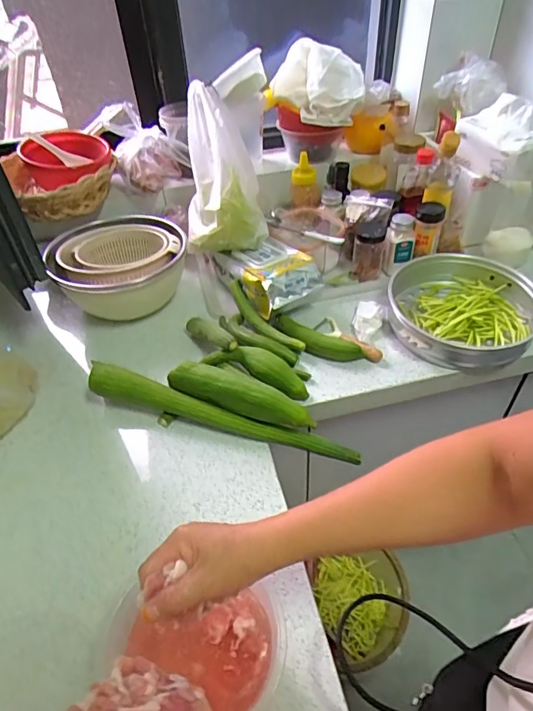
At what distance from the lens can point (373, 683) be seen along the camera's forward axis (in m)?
1.08

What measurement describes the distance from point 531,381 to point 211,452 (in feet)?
2.02

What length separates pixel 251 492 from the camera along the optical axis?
2.077ft

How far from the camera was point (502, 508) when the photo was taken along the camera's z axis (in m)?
0.36

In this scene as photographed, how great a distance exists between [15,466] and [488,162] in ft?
3.16

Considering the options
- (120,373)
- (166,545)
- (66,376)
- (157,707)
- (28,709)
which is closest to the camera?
(157,707)

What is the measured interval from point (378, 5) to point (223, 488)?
1.04m

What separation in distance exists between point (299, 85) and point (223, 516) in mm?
901

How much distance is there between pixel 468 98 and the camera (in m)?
0.97

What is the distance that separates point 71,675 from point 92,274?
57.2 centimetres

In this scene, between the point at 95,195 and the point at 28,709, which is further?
the point at 95,195

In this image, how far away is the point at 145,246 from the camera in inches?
35.97

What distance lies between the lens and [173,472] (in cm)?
65.8

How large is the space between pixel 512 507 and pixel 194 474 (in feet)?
1.36

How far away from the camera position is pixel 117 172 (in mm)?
1030

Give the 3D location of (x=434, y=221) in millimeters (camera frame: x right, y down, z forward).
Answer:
(318, -253, 888)

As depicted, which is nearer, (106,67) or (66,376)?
(66,376)

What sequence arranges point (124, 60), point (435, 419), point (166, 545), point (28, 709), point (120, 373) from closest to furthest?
point (166, 545)
point (28, 709)
point (120, 373)
point (435, 419)
point (124, 60)

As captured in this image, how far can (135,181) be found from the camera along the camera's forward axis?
1.00 meters

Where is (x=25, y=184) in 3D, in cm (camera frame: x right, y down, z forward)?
(-51.6, -36.7, 100.4)

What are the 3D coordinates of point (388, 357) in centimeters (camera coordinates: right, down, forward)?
(20.9, 0.3, 80.0)

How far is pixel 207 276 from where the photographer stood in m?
0.98

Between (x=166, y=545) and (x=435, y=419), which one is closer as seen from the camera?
(x=166, y=545)
